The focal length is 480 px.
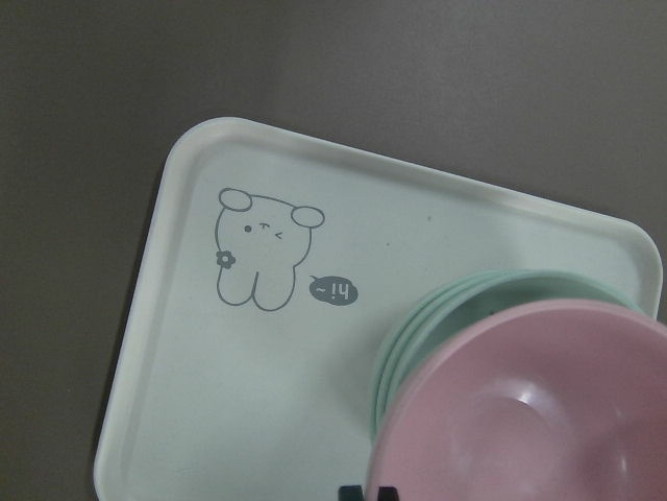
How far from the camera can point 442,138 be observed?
0.290 metres

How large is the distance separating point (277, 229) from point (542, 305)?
0.144 m

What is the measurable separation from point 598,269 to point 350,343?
16.7 cm

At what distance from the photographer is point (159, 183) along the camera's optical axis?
25.9 cm

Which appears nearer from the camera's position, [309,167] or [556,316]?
[556,316]

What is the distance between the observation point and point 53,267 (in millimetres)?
249

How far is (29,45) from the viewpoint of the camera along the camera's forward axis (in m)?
0.249

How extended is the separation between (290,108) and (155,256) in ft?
0.360

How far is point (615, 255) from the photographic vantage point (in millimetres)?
310

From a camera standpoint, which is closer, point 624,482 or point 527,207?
point 624,482

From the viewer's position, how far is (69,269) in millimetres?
251

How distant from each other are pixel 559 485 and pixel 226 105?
0.249m

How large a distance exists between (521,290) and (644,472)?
10.9 cm

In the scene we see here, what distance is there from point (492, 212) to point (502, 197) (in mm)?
10

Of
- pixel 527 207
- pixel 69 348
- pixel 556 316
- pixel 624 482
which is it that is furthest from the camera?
pixel 527 207

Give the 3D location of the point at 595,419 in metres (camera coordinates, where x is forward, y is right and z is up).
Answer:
(0.210, 0.114, -0.072)

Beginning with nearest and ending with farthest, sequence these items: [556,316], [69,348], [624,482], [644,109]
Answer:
[556,316] < [624,482] < [69,348] < [644,109]

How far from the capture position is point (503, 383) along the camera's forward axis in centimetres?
21.3

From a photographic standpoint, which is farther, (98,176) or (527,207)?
(527,207)

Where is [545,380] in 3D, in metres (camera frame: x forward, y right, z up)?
(0.211, 0.092, -0.055)

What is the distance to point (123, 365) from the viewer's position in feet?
0.806

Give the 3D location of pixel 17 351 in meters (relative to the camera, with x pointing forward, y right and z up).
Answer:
(0.245, -0.161, -0.050)

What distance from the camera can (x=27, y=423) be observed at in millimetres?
246
